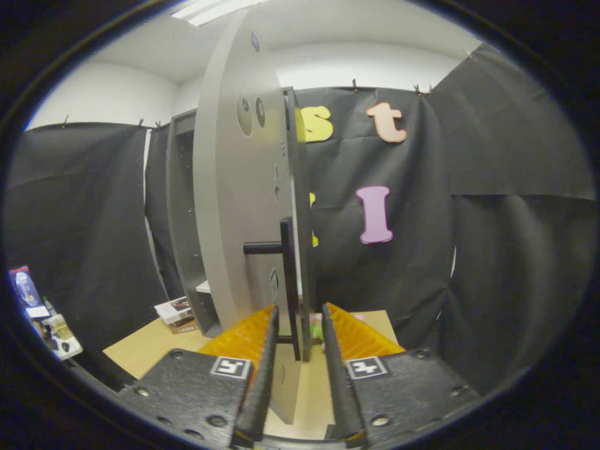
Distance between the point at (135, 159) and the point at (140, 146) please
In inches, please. 4.8
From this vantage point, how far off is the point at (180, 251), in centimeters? 52.6
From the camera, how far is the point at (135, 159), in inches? 37.7
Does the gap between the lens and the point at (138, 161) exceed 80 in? no
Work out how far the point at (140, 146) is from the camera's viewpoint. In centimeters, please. 97.8
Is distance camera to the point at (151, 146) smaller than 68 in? yes
